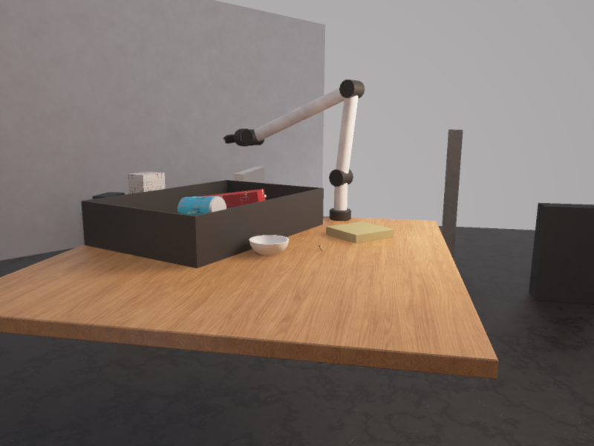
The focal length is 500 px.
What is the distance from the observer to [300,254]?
1266 millimetres

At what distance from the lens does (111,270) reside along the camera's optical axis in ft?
3.66

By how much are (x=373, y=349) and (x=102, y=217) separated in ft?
2.76

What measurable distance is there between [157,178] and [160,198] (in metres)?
0.07

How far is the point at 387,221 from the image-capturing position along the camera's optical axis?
5.559ft

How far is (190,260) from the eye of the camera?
1145 millimetres

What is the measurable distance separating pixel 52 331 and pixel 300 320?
1.361ft

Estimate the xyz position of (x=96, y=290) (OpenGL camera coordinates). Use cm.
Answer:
(-39.5, -13.2, -98.7)

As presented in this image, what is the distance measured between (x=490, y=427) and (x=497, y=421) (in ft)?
0.22

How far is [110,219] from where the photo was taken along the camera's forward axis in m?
1.27

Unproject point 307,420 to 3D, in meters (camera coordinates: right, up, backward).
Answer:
(0.041, -0.805, -2.048)

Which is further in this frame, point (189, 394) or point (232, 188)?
point (189, 394)

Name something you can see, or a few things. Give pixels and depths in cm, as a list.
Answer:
- can (200,205): 130.7 cm
- box (359,232): 141.6 cm
- bowl (269,247): 122.2 cm

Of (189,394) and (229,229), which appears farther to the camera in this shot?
(189,394)

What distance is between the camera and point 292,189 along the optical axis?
5.489 ft

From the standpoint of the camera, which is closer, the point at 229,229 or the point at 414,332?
the point at 414,332

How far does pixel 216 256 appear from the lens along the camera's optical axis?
1193 millimetres

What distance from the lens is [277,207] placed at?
4.580ft
